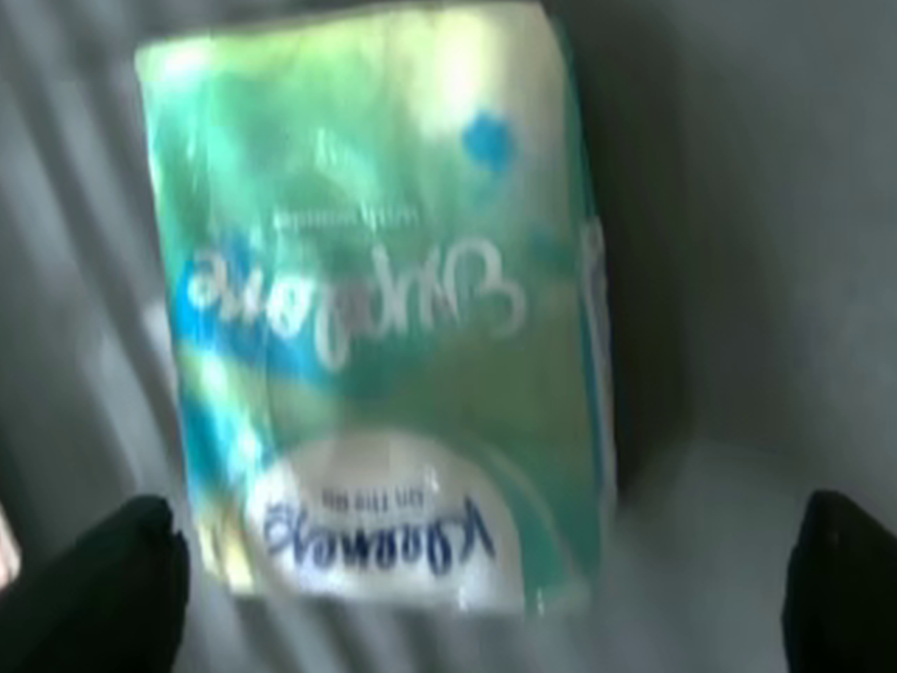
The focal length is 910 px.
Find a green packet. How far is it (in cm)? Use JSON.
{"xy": [374, 208], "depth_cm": 11.1}
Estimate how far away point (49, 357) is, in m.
0.154
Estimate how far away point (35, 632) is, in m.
0.068
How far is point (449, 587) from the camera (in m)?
0.113
